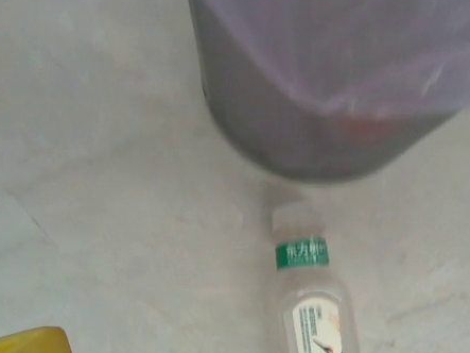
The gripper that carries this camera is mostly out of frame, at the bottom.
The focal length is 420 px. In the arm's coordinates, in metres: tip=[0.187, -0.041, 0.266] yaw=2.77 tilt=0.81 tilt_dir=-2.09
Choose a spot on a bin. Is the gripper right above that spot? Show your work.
Bin: at (293, 136)
Going straight down, the gripper lands at: (230, 343)
Error right in the picture ≈ 0.033 m
Error up in the picture ≈ 0.130 m
Picture right, in the arm's axes = (cos(yaw), sin(yaw)) = (cos(2.77), sin(2.77)) = (-0.932, 0.363)
Picture up, in the arm's axes = (-sin(yaw), cos(yaw)) = (-0.363, -0.932)
Move = error right * picture right + error up * picture up = 0.033 * (-0.932, 0.363) + 0.130 * (-0.363, -0.932) = (-0.078, -0.109) m
Goal = tip + move = (0.187, -0.041) + (-0.078, -0.109) = (0.109, -0.150) m
Length of the move = sqrt((-0.078)^2 + (-0.109)^2) = 0.134 m
Lined up (within 0.02 m)? 0.134 >= 0.02, so no
